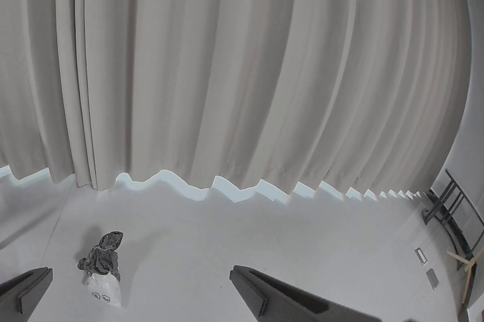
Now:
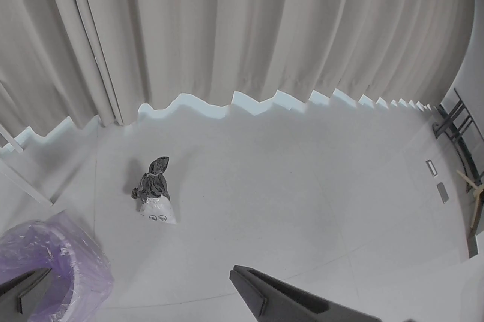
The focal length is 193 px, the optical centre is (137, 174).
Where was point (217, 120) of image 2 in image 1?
[194, 202]
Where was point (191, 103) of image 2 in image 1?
[171, 180]
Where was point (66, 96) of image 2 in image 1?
[47, 146]
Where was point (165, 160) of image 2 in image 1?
[118, 235]
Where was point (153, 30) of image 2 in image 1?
[141, 102]
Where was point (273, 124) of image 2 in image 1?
[253, 214]
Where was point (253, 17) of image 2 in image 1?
[243, 103]
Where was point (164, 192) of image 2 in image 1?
[112, 270]
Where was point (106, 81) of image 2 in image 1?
[87, 141]
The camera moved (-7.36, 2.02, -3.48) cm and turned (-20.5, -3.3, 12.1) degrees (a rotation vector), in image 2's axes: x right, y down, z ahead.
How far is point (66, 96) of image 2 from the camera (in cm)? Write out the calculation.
Match in image 1: (47, 146)
Lens distortion: too large to triangulate
Depth ≈ 65.8 cm
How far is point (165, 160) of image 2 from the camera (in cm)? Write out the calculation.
Match in image 1: (118, 235)
Lens distortion: small
With the camera's turn undone = (118, 235) rotated by (20.5, 3.3, -12.1) degrees = (135, 166)
Parallax in x = 135 − 165 = -30 px
Pixels from centre = 135 − 137 = -2 px
Depth = (focal length × move right − pixels from centre × move ahead) / parallax = (193 × (-7.36) − (-2) × (-3.48)) / (-30) = (-1420.48 − 6.96) / (-30) = -1427.44 / (-30) = 47.6 cm
